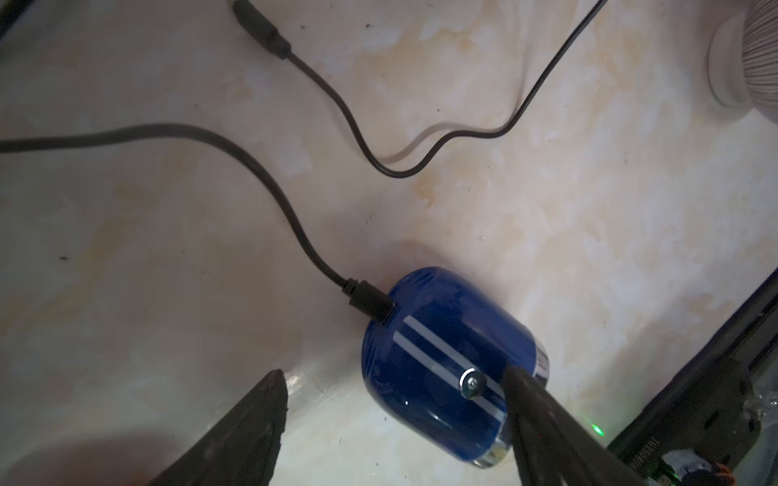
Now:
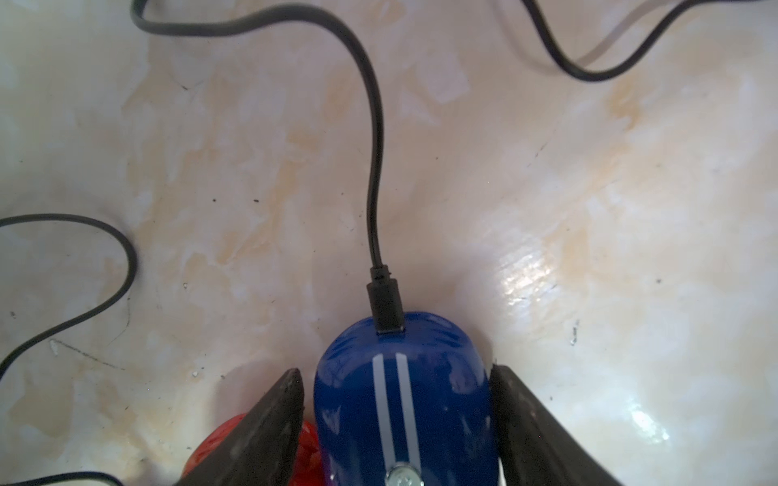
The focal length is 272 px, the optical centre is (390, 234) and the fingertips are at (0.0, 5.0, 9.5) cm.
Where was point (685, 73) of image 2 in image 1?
[457, 173]
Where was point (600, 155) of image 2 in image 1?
[411, 223]
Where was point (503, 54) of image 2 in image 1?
[338, 145]
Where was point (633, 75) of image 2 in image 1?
[427, 171]
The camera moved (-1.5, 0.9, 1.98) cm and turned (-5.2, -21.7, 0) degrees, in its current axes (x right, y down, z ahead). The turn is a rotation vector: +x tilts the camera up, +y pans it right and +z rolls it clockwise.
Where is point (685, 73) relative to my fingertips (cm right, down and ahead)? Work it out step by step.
Match in image 1: (457, 173)
Lens distortion: small
Corrected for the turn = (457, 173) rotated by (5.2, 21.7, 0) degrees = (589, 131)
Parallax in x = 589 − 685 = -96 px
Pixels from centre = 589 − 390 = 199 px
Depth = (focal length × move right − pixels from centre × move ahead) ÷ parallax = (272 × (-1.5) − 199 × 1.98) ÷ (-96) = (-408 − 394.02) ÷ (-96) = -802.02 ÷ (-96) = 8.4 cm
Right of the camera ≈ 9.2 cm
Down from the camera ≈ -4.7 cm
Offset = (right, down, depth) − fingertips = (9.2, -4.7, 8.4) − (0.0, 5.0, 9.5) = (9.2, -9.7, -1.1) cm
Is that point where the fingertips would close? no
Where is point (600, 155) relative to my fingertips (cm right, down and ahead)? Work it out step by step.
Match in image 1: (411, 223)
Lens distortion: small
Corrected for the turn = (411, 223) rotated by (5.2, 21.7, 0) degrees = (524, 195)
Parallax in x = 524 − 600 = -76 px
Pixels from centre = 524 − 390 = 134 px
Depth = (focal length × move right − pixels from centre × move ahead) ÷ parallax = (272 × (-1.5) − 134 × 1.98) ÷ (-76) = (-408 − 265.32) ÷ (-76) = -673.32 ÷ (-76) = 8.9 cm
Right of the camera ≈ 6.9 cm
Down from the camera ≈ -2.4 cm
Offset = (right, down, depth) − fingertips = (6.9, -2.4, 8.9) − (0.0, 5.0, 9.5) = (6.9, -7.4, -0.6) cm
Is that point where the fingertips would close? no
